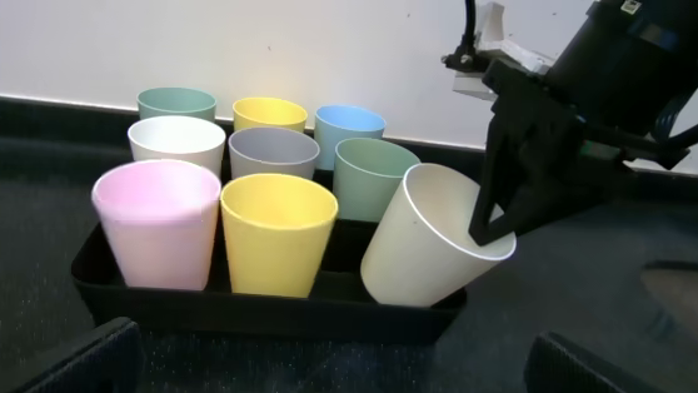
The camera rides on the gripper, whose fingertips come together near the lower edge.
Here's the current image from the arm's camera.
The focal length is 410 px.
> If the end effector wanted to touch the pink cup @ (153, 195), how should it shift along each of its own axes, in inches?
The hand-frame displacement from the fingertips to the pink cup @ (153, 195) is 4.8 in to the left, 1.2 in down and 7.1 in forward.
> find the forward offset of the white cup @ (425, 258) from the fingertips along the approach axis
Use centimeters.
The white cup @ (425, 258): 13.6 cm.
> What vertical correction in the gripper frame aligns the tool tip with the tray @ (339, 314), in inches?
The up/down offset of the tray @ (339, 314) from the tool axis, in the gripper's frame, is 3.9 in down.
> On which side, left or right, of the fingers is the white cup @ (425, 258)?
right
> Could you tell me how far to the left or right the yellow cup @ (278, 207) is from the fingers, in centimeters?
Probably 3.8 cm to the left.
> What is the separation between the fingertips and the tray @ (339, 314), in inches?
Roughly 6.9 in.
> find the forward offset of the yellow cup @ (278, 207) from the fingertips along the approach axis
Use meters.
The yellow cup @ (278, 207): 0.195 m.
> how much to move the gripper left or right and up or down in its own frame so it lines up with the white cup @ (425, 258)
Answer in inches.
Shift 2.2 in to the right and 1.9 in down.
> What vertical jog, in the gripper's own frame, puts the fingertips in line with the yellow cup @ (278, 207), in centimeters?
The gripper should go 4.4 cm down.
